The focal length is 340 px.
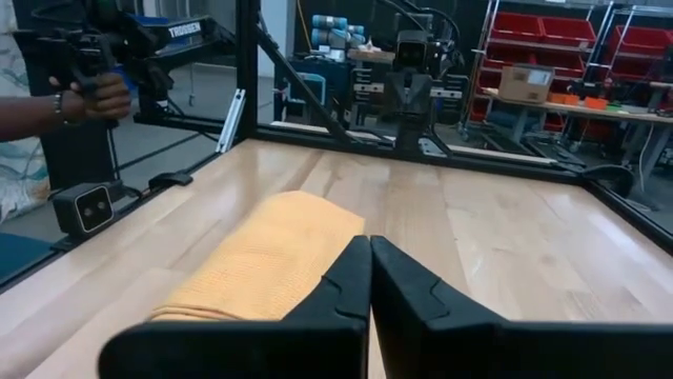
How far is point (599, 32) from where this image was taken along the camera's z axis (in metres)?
3.173

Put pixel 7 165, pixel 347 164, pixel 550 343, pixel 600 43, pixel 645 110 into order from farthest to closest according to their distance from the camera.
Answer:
1. pixel 600 43
2. pixel 645 110
3. pixel 7 165
4. pixel 347 164
5. pixel 550 343

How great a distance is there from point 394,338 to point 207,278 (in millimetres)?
230

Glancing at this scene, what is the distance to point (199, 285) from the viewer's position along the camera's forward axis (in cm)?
26.1

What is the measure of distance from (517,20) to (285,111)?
2441 millimetres

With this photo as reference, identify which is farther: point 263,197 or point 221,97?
point 221,97

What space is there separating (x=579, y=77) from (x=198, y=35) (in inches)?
144.83

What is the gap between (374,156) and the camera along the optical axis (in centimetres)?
72.3

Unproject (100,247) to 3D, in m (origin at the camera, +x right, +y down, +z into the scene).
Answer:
(-0.254, 0.061, 0.363)

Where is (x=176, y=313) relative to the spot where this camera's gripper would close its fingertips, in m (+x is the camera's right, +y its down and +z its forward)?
(-0.122, 0.066, 0.126)

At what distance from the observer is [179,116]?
0.789 metres

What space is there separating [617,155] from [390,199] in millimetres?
3782

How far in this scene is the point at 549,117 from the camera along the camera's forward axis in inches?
134.42

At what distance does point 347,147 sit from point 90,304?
1.741ft

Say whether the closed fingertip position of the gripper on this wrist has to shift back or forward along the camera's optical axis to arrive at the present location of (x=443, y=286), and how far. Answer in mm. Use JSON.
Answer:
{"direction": "back", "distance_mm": 37}

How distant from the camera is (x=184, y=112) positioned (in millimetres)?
802

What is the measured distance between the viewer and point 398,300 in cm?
7.3

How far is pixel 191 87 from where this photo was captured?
3.679 meters

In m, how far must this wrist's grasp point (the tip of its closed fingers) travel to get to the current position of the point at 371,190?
0.460

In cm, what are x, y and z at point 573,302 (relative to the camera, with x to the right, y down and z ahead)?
(24.8, 11.7, 35.5)

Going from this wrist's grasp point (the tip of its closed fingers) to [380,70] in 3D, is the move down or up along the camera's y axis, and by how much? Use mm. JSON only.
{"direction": "up", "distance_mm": 212}

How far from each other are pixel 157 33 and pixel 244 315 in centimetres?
71.6

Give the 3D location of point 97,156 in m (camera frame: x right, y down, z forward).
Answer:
(-1.431, -0.205, 2.016)

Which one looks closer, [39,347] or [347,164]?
[39,347]

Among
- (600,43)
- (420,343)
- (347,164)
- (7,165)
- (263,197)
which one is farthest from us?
(600,43)

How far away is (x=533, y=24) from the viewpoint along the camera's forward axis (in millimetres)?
3199

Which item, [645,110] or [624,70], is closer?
[645,110]
